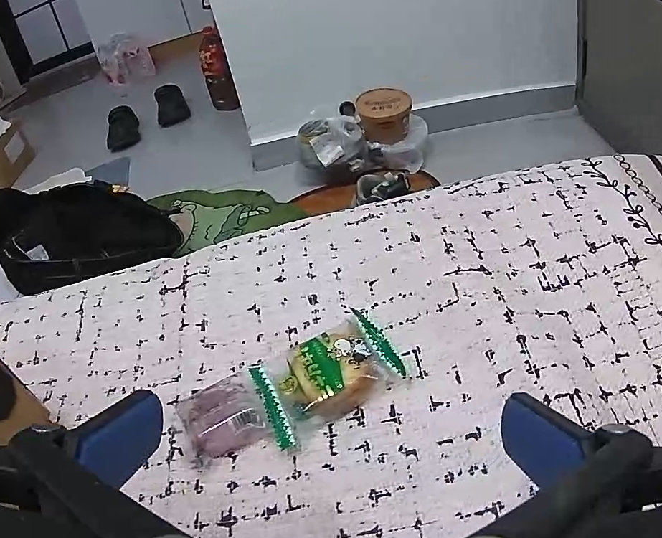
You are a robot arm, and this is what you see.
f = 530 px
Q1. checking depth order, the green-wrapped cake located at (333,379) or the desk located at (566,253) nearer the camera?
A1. The green-wrapped cake.

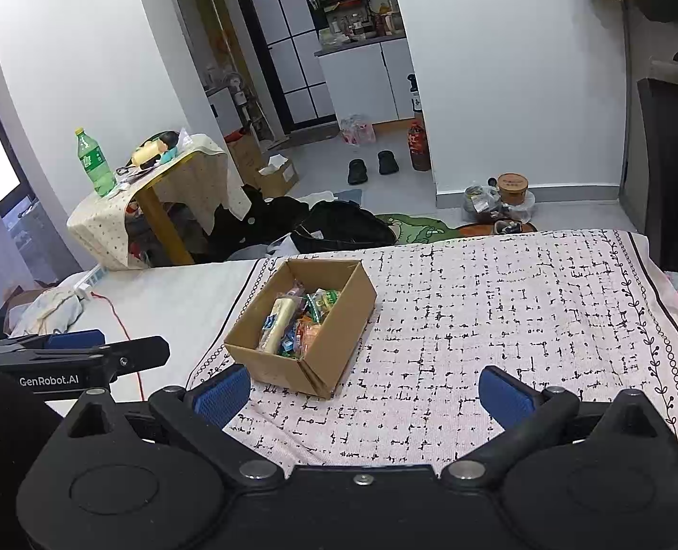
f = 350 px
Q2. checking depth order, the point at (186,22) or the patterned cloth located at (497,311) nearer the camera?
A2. The patterned cloth located at (497,311).

